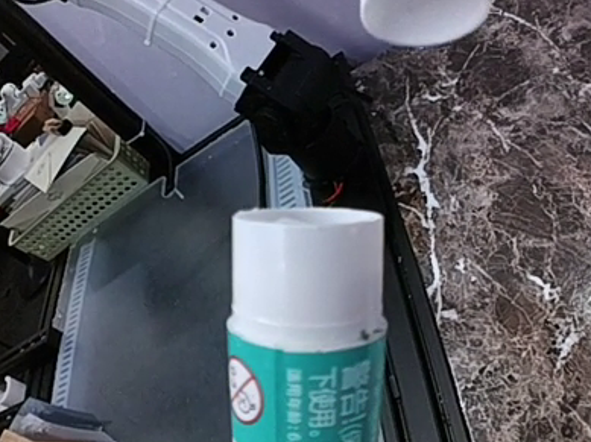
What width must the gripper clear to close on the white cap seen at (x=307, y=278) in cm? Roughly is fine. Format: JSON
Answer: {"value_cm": 2}
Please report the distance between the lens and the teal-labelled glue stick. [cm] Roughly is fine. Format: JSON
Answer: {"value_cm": 6}
